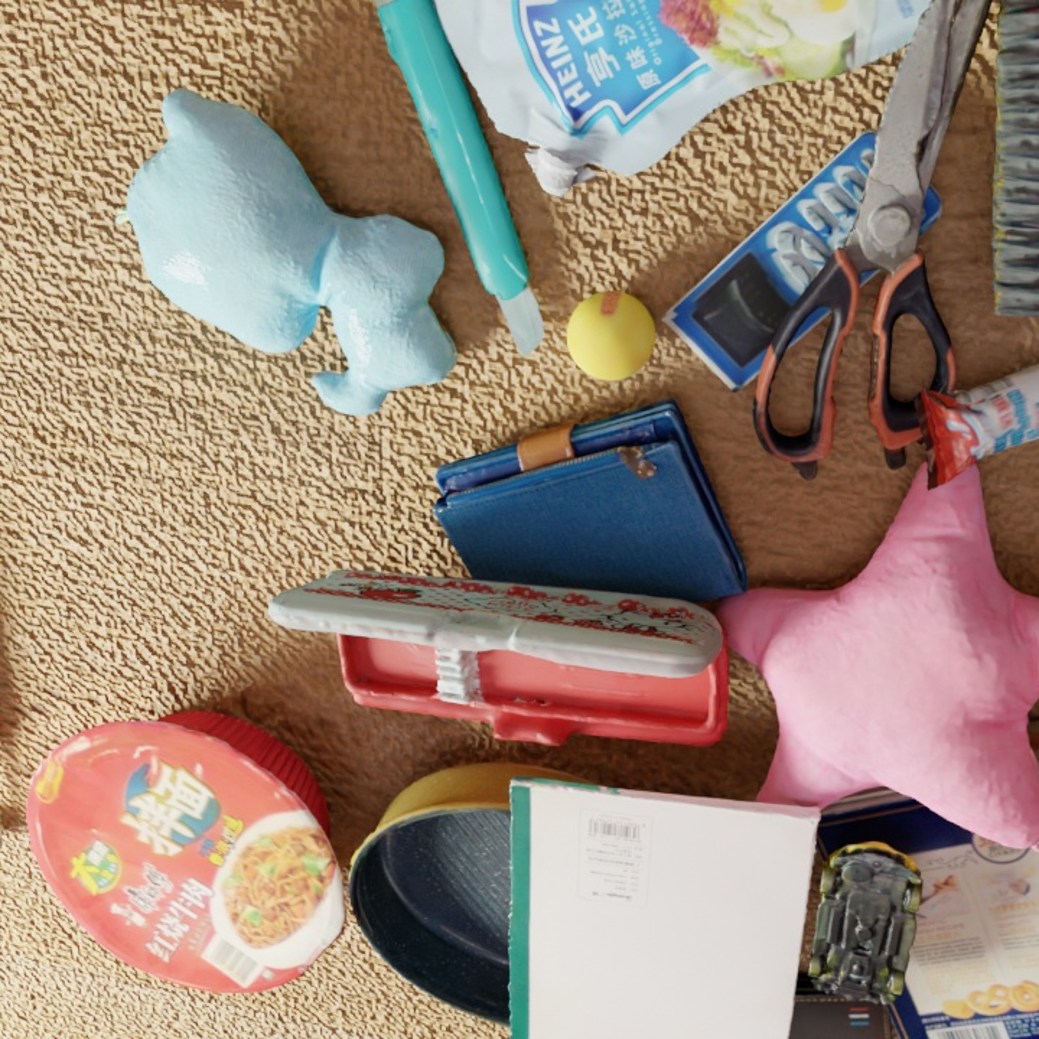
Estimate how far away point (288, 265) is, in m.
0.590
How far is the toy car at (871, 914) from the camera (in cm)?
65.7
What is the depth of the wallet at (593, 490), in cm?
64.6
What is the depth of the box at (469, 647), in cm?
63.1
